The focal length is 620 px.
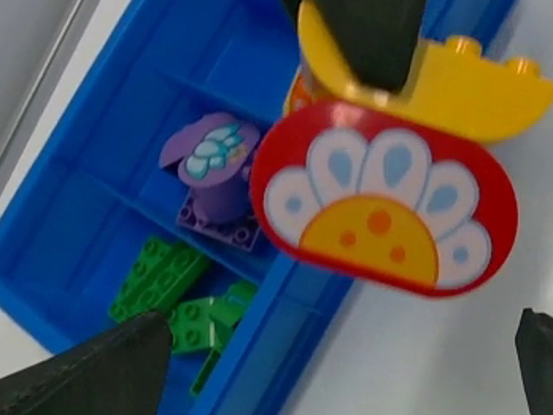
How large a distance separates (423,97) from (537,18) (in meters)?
0.277

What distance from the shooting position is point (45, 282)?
0.441 meters

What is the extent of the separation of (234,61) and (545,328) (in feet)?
1.251

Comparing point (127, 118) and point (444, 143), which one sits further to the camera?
point (127, 118)

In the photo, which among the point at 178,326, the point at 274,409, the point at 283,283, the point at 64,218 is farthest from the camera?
the point at 64,218

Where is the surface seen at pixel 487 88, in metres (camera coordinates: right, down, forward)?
(0.049, -0.028, 0.143)

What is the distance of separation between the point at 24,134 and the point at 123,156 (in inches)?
7.71

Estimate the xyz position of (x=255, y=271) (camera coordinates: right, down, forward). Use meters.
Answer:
(-0.012, 0.040, 0.392)

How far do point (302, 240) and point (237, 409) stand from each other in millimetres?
221

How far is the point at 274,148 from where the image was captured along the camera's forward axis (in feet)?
0.472

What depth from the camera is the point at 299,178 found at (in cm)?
14.3

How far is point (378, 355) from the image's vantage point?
0.354 meters

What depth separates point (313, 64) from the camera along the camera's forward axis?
14.5 cm

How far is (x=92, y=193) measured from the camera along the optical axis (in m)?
0.442

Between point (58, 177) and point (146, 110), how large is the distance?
74 mm

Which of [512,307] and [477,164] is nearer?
[477,164]

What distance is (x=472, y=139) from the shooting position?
14.3 centimetres

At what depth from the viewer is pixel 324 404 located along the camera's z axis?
1.181 feet

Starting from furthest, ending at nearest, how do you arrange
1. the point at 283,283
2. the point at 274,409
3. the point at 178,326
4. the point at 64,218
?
the point at 64,218 > the point at 178,326 > the point at 274,409 > the point at 283,283

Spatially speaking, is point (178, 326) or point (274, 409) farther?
point (178, 326)

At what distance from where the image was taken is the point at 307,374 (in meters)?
0.371

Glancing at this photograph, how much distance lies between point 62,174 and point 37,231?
4.1 centimetres

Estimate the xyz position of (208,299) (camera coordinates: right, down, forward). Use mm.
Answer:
(-41, 58, 394)
